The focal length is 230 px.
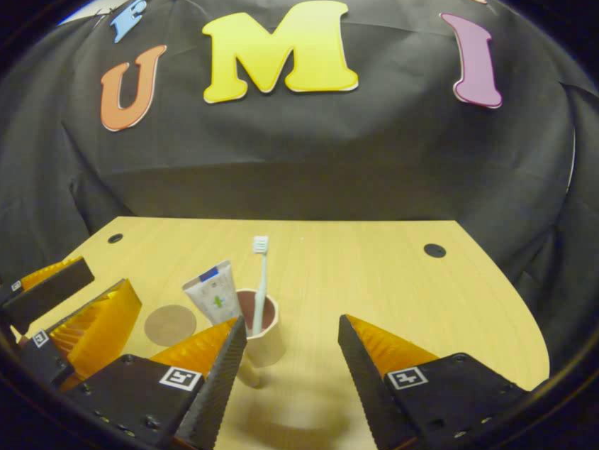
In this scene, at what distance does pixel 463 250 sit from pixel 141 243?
2.519 ft

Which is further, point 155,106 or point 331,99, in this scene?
point 155,106

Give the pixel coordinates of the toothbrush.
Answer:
[259,308]

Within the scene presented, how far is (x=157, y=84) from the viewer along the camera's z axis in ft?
1.339

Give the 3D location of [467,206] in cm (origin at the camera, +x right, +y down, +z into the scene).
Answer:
(44.2, -5.1, 47.9)

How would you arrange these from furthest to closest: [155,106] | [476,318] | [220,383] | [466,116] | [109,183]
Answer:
[109,183] → [155,106] → [466,116] → [476,318] → [220,383]

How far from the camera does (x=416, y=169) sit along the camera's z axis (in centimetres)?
45.5

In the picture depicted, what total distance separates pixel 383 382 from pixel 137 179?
29.42 inches

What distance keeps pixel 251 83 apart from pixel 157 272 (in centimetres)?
49.7

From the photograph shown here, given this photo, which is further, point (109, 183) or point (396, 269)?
point (109, 183)

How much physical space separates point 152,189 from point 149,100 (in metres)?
0.302

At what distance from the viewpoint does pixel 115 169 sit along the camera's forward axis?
533 mm

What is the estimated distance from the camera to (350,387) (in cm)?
19.2

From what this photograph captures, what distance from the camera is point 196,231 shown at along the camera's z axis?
1.780ft

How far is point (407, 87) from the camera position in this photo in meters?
0.349

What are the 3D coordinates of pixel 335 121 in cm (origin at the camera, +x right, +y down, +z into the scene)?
(7.6, -24.2, 42.5)

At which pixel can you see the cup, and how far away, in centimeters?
(266, 338), 19.0 centimeters

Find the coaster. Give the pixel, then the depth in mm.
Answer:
(170, 324), 276 mm

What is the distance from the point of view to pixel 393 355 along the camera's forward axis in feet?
0.285

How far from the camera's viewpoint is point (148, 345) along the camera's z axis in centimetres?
23.1
